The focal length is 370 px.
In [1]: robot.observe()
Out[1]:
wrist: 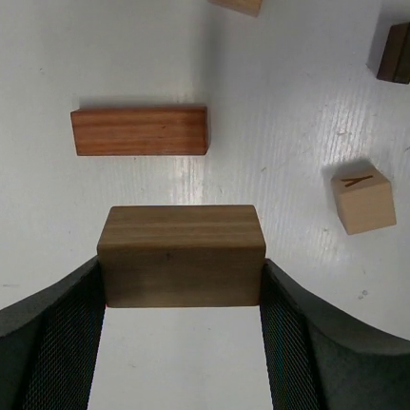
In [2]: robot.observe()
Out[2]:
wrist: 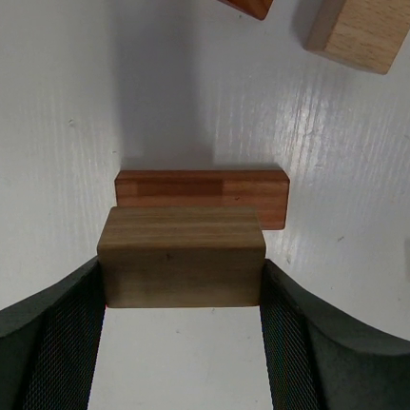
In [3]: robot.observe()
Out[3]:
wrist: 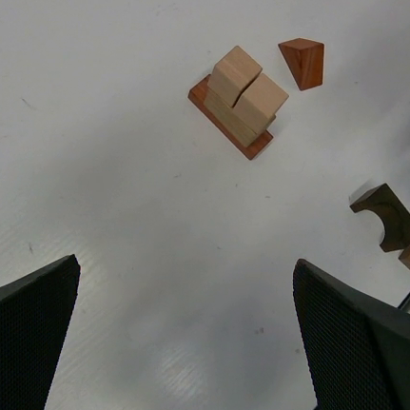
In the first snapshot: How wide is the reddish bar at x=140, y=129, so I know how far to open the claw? About 3.2 cm across.
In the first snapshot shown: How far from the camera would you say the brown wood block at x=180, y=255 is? It's 13.0 cm away.
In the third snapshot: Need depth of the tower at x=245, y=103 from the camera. Around 30.4 cm.
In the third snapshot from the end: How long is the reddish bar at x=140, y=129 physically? That's around 9.1 cm.
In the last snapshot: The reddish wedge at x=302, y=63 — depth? Estimated at 38.1 cm.
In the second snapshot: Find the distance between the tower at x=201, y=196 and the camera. Somewhere near 19.2 cm.
